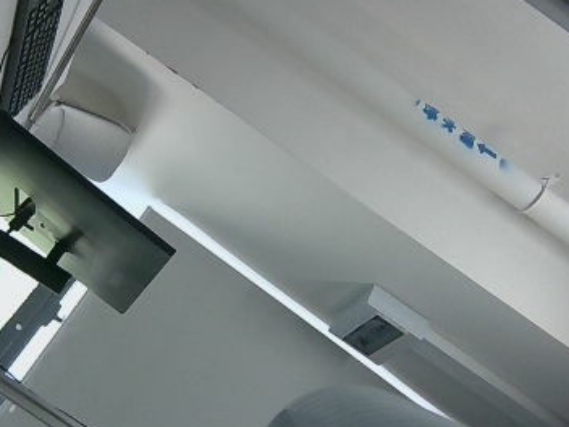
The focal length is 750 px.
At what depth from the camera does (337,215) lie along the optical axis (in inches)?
101.36

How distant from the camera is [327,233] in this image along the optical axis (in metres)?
2.651

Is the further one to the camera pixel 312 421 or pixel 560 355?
pixel 560 355

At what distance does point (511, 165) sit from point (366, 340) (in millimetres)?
810

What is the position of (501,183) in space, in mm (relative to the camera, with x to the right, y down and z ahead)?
(727, -101, 2624)

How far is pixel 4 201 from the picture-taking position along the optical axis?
1.276 metres

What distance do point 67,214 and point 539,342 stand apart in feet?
6.389

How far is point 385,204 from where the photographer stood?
252.0 centimetres

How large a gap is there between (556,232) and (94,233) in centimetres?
197.8

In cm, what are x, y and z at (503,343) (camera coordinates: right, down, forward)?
(74.9, 44.8, 269.0)

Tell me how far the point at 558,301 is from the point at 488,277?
27.0cm

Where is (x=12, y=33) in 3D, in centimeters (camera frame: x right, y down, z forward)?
(-47.1, -31.3, 126.1)

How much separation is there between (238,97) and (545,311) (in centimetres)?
123.7

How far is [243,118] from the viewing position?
2.437 meters

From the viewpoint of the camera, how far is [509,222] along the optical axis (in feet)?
8.858

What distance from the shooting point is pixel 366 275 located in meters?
2.728

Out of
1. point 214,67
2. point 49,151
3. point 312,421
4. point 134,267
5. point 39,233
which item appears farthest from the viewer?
point 214,67

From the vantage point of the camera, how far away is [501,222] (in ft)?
8.814

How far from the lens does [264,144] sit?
8.099 ft

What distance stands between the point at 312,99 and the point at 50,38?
4.235ft

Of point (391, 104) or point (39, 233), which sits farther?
point (391, 104)

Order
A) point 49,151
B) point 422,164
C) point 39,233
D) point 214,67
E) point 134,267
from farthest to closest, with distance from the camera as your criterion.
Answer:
point 422,164
point 214,67
point 39,233
point 134,267
point 49,151
